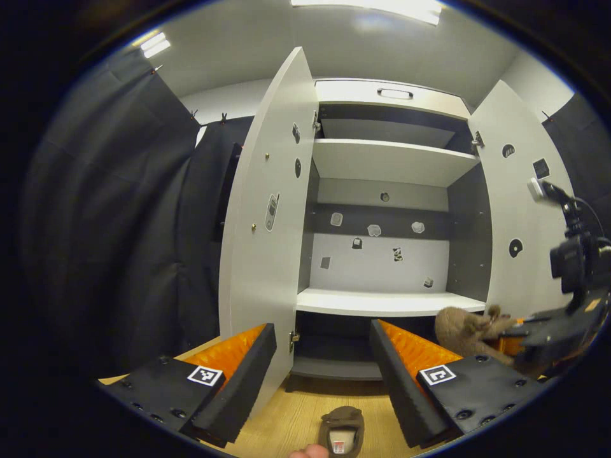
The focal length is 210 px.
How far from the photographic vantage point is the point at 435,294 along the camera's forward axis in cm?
53.6

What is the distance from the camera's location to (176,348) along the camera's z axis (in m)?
0.75

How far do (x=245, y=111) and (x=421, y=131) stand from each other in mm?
1164

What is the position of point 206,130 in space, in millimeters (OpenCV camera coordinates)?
(-640, -703, 1041)

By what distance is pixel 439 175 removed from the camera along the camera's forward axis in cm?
55.1

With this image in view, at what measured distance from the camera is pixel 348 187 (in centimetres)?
73.1

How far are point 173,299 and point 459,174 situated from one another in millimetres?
1357

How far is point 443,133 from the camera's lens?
0.52 m

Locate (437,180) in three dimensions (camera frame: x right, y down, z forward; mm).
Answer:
(470, -199, 601)

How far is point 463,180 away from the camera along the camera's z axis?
502mm

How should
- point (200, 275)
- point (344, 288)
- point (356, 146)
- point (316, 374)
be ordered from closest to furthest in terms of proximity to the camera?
1. point (316, 374)
2. point (356, 146)
3. point (344, 288)
4. point (200, 275)

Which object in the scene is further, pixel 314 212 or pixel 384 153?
pixel 314 212

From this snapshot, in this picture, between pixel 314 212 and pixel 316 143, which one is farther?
pixel 314 212

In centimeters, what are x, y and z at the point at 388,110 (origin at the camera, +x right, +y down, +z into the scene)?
(24.6, -41.7, 48.8)

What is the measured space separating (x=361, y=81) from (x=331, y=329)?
0.98 m

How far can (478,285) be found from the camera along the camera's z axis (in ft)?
1.22

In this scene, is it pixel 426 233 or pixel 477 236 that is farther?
pixel 426 233

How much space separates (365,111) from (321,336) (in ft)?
2.71

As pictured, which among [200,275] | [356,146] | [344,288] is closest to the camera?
[356,146]

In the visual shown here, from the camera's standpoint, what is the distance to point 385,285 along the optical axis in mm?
639

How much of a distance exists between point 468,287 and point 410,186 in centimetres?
46.3

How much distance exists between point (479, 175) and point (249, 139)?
1.933 feet

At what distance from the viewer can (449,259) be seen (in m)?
0.58
